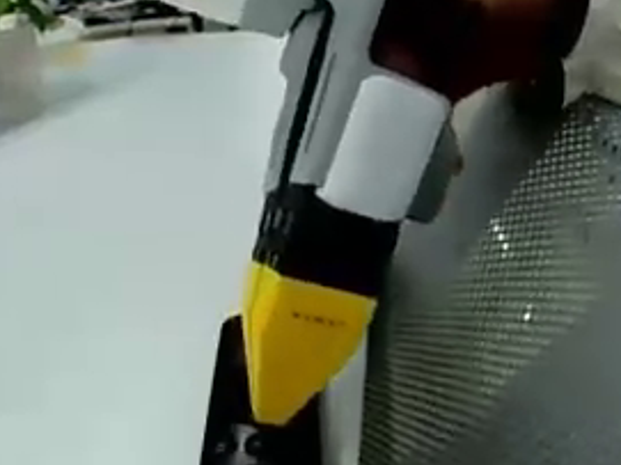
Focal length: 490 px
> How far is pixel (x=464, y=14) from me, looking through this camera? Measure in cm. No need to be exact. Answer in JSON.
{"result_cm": 10}
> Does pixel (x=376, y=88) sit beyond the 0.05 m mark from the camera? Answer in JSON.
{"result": true}
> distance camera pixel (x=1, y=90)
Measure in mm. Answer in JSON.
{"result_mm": 505}
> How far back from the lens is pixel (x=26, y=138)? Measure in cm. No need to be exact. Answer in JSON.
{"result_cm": 45}
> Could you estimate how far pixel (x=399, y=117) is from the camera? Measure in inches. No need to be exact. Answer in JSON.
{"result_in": 4}
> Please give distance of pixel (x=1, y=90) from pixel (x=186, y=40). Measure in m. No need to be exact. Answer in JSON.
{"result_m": 0.72}
